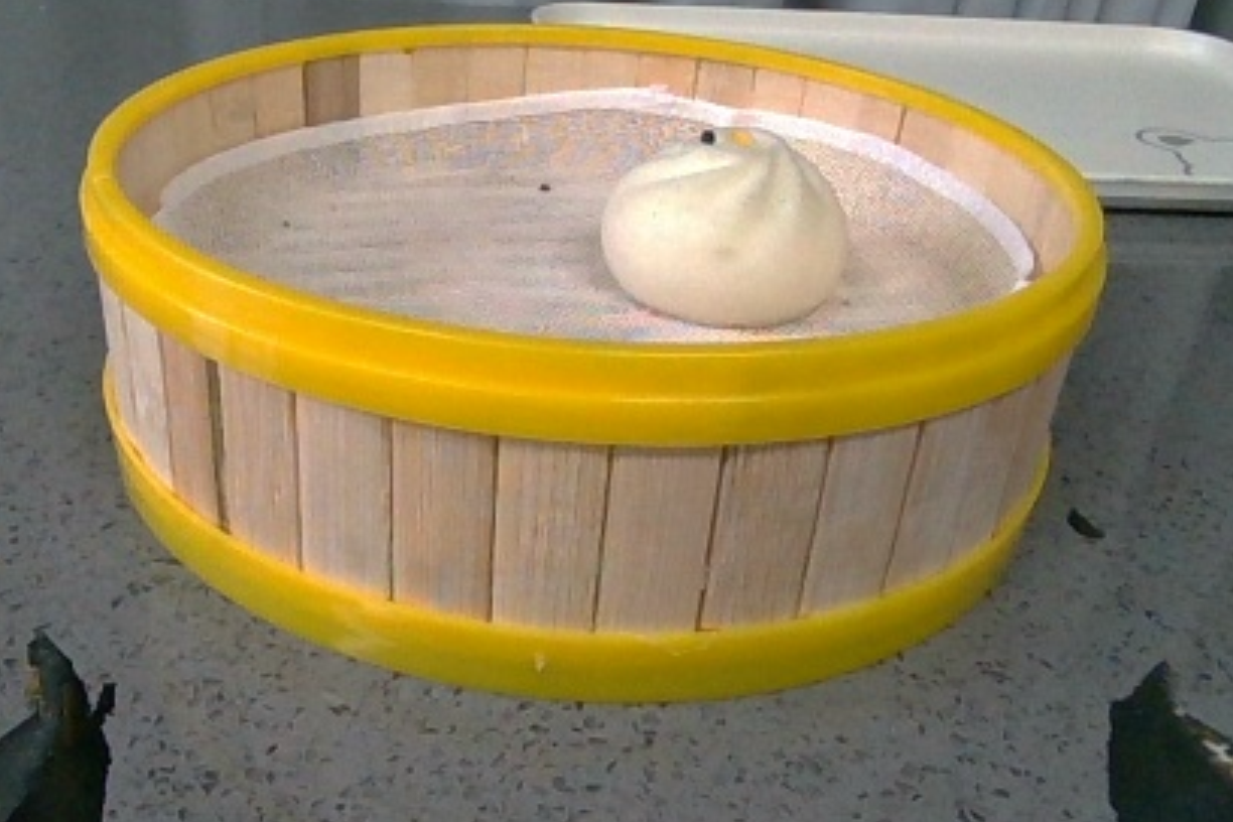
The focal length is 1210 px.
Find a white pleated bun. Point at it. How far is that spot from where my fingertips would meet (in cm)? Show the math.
Where the fingertips would meet: pixel (593, 737), depth ≈ 10.2 cm
White pleated bun: pixel (726, 234), depth ≈ 26.7 cm
Forward = object depth − fingertip depth = 26.7 − 10.2 = 16.5 cm
Right of the fingertips ≈ 4.4 cm
Down from the fingertips ≈ -7.7 cm
Distance = √(forward² + right² + down²) = √(16.5² + 4.4² + (-7.7)²) = 18.7 cm
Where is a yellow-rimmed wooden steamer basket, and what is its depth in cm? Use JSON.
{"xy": [581, 512], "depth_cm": 18.9}
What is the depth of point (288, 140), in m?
0.333
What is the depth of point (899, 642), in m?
0.221
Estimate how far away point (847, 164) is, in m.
0.339
